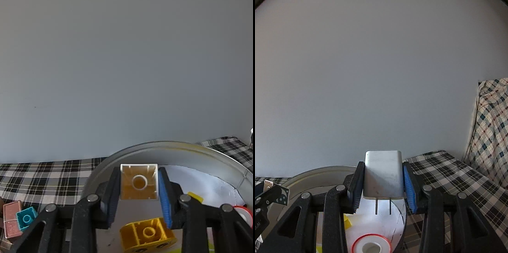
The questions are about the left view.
1. What distance is the checked cloth at (x=28, y=176) from the camera at (metres)?
0.252
2. i need the depth for the yellow brick at (x=147, y=235)
I need it in metres.
0.117
3. I want to know how far the white toy brick at (x=138, y=182) is from the camera. I need it in metres.
0.109
